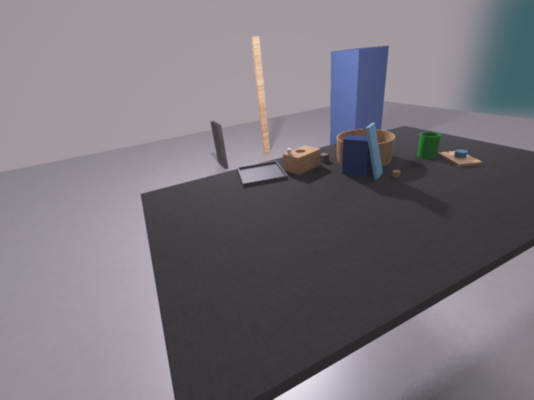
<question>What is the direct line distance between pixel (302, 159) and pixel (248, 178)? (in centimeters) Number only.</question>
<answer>23.0</answer>
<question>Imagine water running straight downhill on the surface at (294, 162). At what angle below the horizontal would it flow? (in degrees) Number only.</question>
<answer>90</answer>
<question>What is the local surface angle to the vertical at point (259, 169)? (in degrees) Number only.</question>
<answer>88</answer>
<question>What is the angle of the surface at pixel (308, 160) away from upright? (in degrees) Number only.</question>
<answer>0</answer>
